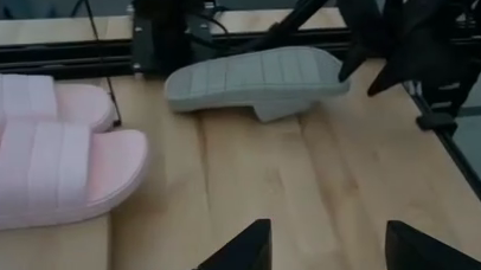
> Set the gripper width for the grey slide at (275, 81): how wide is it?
About 3.9 in.
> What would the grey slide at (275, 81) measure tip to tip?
Somewhere around 9.0 in.
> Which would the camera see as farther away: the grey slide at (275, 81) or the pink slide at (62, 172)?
The grey slide lies farther out.
